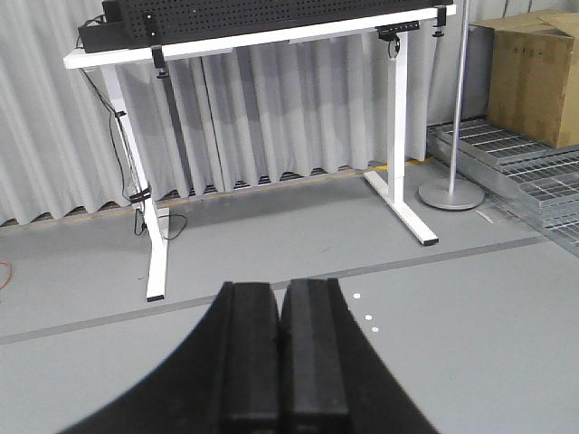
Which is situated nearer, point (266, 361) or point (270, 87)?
point (266, 361)

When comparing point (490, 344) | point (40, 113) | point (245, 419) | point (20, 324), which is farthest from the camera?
point (40, 113)

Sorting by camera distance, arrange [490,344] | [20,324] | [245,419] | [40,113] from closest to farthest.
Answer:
[245,419], [490,344], [20,324], [40,113]

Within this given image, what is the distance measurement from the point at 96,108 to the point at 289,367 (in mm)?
2116

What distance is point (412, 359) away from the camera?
1.235 meters

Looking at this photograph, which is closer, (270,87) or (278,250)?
(278,250)

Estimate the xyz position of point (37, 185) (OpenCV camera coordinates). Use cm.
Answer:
(-112.9, -4.3, 209.7)

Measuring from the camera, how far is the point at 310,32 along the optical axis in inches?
52.10

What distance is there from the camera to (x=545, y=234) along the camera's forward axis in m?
1.673

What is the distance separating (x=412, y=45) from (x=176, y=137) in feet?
3.931

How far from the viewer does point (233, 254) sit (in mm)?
1774

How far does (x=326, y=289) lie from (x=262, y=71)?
199.5 centimetres

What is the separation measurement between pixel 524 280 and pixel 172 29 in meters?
1.346

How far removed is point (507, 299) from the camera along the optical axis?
1.391 metres

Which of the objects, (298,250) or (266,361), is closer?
(266,361)

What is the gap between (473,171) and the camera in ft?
6.676

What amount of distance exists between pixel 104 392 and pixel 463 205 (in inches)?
59.13

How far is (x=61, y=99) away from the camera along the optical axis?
77.68 inches

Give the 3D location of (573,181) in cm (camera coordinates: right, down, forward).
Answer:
(115.9, -5.4, 176.7)

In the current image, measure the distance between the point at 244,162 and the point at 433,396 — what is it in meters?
1.386

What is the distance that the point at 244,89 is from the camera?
2066 mm

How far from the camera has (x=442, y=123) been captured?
8.130 feet

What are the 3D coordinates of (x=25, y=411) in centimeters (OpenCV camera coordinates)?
(-68.0, 58.4, 119.8)
